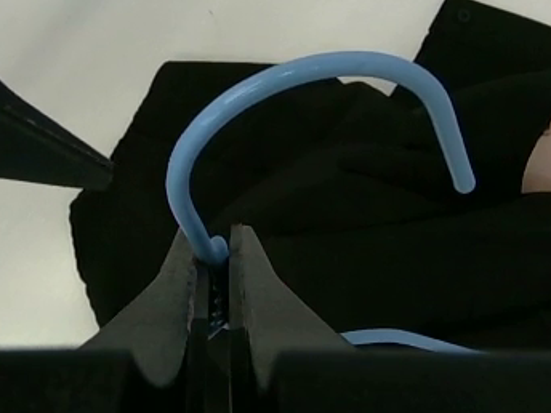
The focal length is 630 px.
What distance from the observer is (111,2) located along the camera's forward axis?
0.608 metres

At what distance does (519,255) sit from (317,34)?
0.899 feet

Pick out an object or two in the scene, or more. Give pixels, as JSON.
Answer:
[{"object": "hanger", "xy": [303, 77]}]

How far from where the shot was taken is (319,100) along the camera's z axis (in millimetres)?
511

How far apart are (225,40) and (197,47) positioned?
0.027 metres

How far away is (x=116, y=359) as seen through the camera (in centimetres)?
3.7

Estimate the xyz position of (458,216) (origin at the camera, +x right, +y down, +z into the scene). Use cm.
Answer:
(12.2, 0.6, 43.2)

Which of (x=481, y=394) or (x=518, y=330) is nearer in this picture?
(x=481, y=394)

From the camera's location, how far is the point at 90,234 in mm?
554

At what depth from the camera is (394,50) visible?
584 mm

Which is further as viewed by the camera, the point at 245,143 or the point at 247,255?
the point at 245,143

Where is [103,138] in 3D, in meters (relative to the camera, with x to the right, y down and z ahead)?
(-0.163, -0.064, 0.579)

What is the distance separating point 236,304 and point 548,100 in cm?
42.4

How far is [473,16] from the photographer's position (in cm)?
58.1

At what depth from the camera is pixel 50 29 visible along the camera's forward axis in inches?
23.83

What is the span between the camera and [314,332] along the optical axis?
0.272ft

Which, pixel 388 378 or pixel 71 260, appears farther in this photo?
pixel 71 260

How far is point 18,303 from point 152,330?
521 millimetres
